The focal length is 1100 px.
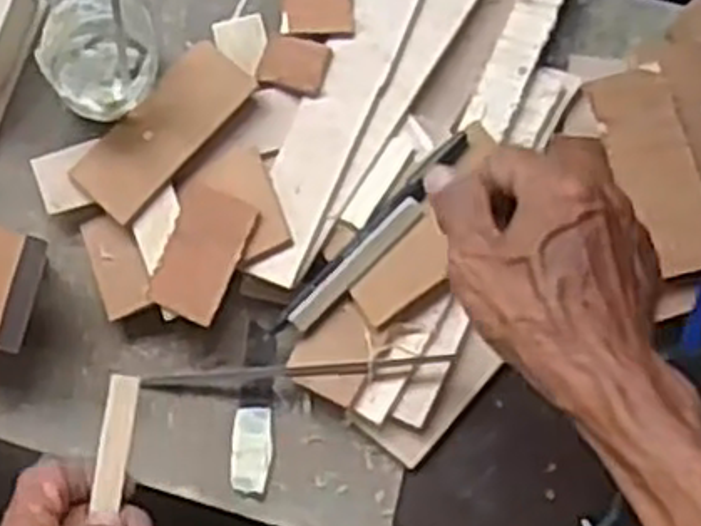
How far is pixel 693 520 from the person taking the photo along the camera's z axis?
1.319ft

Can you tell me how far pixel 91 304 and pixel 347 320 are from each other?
0.14 meters

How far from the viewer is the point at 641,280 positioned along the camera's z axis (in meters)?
0.47

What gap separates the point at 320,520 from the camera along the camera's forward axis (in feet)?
2.03

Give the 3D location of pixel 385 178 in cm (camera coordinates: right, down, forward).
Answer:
(1.7, -4.7, 61.7)

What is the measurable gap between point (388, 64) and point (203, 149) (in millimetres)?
115

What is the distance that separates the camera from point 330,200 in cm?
61.3

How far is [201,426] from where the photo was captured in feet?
2.02

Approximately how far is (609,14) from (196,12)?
0.24m

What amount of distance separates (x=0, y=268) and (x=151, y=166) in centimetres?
10.2

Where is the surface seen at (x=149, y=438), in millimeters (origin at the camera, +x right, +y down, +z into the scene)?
(-115, 99, 615)

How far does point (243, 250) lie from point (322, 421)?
4.19 inches

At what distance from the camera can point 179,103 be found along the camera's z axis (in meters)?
0.61

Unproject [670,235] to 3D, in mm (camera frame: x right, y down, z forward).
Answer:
(163, -15, 613)

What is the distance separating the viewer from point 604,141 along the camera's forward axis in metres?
0.62

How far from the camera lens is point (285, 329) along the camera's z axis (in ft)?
1.99

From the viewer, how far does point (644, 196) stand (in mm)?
614
